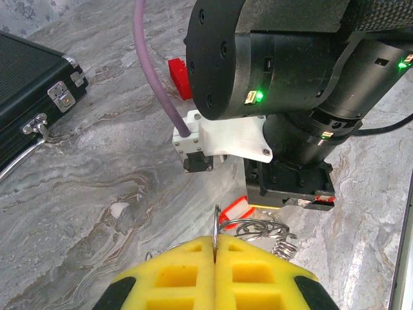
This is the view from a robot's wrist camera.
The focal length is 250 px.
The photo places the green lamp located at (259, 96) at a depth of 11 cm.
Seen from the camera, of the surface at (304, 9) and the surface at (119, 93) the further one is the surface at (119, 93).
Of the surface at (328, 139) and the surface at (86, 242), the shallower in depth is the surface at (328, 139).
The estimated depth of the surface at (233, 98) from the camera is 11 cm.
In this photo, of the surface at (315, 239) and the surface at (281, 24), the more distant one is the surface at (315, 239).
The surface at (315, 239) and the green lamp located at (259, 96) sit about 22 cm from each other.
